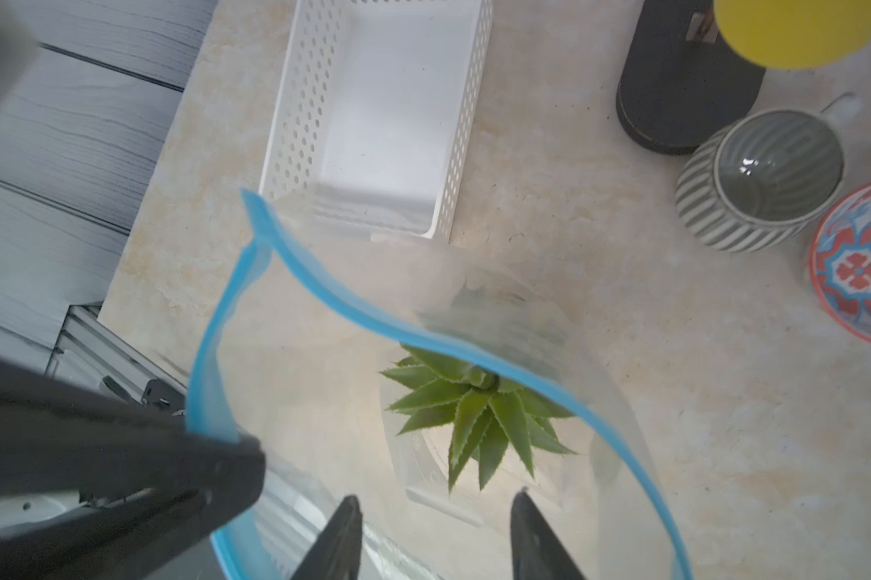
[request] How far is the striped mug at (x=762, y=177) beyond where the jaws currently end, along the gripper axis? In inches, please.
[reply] 8.7 inches
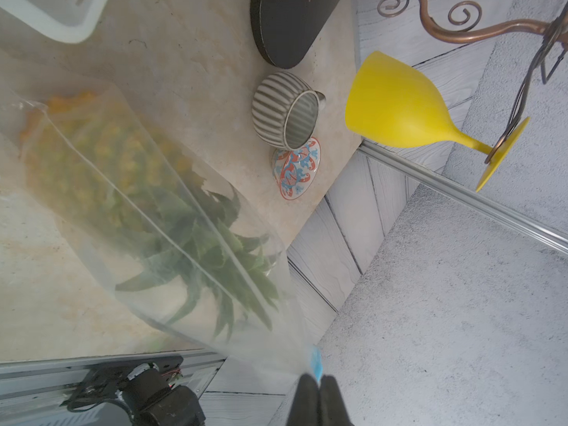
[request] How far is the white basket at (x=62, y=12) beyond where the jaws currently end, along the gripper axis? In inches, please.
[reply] 5.5 inches
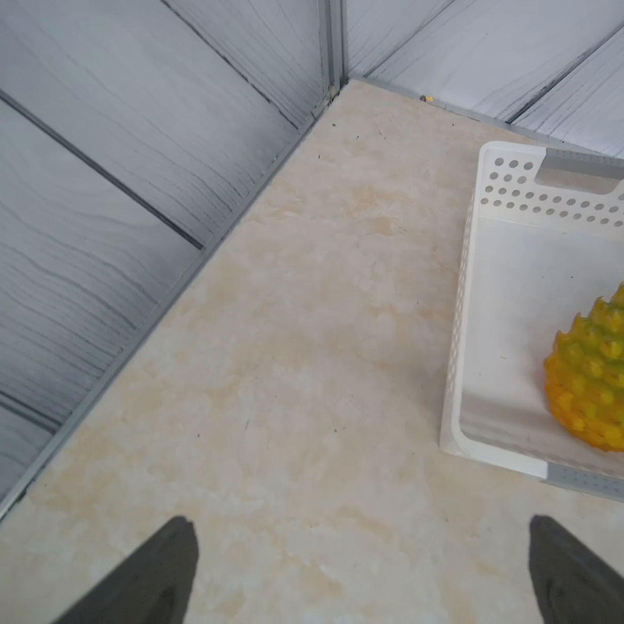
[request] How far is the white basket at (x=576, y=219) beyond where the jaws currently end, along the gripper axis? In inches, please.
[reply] 12.7 inches
